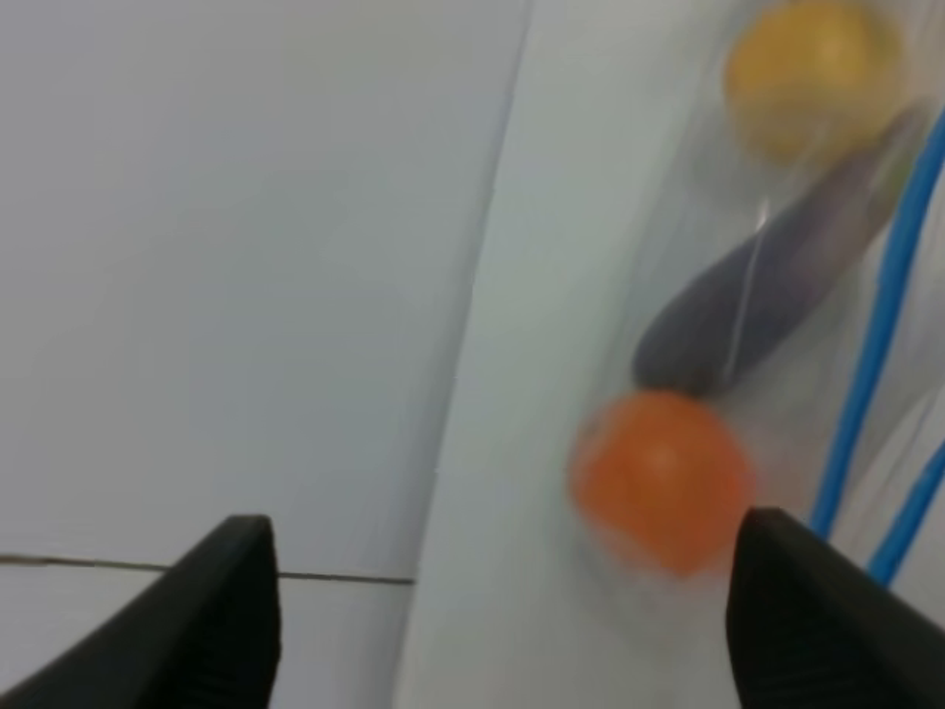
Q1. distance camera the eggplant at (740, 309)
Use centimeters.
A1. 43.9

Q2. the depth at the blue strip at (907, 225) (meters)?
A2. 0.382

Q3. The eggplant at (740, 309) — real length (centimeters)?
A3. 16.2

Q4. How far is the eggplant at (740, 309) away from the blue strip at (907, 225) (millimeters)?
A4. 84

